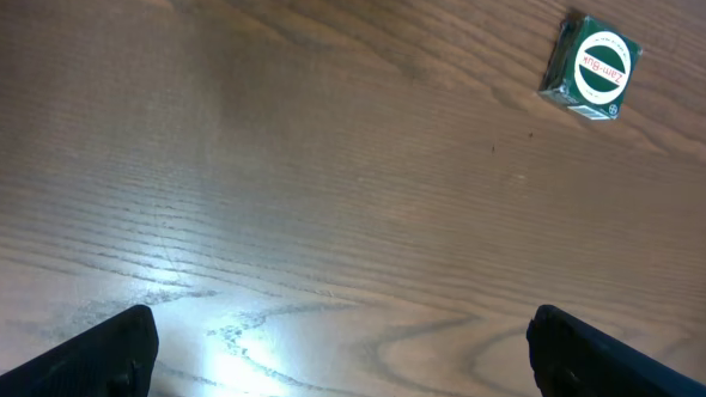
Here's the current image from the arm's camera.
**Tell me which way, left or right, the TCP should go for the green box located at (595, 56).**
For the green box located at (595, 56), it's right.

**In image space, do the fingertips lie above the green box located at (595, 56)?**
No.

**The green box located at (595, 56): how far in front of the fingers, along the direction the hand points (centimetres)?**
About 25.2 centimetres.

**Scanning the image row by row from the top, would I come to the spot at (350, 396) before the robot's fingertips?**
No.

